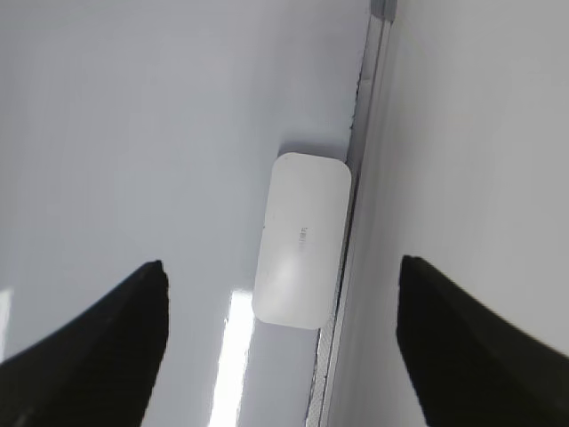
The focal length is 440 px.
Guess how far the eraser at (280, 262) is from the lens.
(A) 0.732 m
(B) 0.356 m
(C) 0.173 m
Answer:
(B)
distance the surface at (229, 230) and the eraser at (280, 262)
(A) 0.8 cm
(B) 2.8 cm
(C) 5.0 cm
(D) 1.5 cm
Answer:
(C)
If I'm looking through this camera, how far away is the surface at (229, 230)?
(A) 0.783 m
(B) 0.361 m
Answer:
(B)
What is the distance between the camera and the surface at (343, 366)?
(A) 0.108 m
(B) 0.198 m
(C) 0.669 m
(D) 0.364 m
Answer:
(D)
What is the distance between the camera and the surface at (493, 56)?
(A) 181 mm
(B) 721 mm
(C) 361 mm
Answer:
(C)
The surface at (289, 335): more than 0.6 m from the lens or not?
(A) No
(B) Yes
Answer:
(A)
